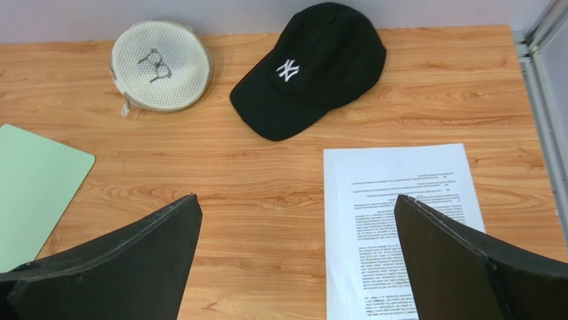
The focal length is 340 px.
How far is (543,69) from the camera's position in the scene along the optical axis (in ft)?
1.933

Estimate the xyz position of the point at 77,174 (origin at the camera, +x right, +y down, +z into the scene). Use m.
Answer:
(-0.359, 0.025, 0.596)

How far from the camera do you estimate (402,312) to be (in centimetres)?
45.1

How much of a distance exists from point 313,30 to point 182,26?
0.232 metres

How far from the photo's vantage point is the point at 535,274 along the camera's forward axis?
6.0 centimetres

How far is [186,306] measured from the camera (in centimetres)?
49.0

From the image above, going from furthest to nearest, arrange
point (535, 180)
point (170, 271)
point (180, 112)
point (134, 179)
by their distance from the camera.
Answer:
1. point (180, 112)
2. point (134, 179)
3. point (535, 180)
4. point (170, 271)

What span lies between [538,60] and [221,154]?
1.972 ft

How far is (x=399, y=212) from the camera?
14.2cm

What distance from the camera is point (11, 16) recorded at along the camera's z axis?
0.665m

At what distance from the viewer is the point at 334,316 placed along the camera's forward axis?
1.511ft

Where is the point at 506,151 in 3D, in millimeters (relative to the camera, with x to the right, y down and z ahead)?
(356, -14, 522)

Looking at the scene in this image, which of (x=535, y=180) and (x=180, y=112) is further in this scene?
(x=180, y=112)

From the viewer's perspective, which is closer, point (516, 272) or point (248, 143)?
point (516, 272)

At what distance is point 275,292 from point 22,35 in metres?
0.728

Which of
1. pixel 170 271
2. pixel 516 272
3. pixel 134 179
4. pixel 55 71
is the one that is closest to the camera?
pixel 516 272

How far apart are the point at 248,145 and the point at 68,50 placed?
1.490ft

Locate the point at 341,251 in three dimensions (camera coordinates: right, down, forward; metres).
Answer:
(0.085, 0.135, 0.493)

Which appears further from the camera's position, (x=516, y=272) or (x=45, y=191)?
(x=45, y=191)

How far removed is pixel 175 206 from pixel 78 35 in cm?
73.9

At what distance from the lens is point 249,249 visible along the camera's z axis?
0.511 m

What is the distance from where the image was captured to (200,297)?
49.2 cm

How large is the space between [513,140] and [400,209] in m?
0.506
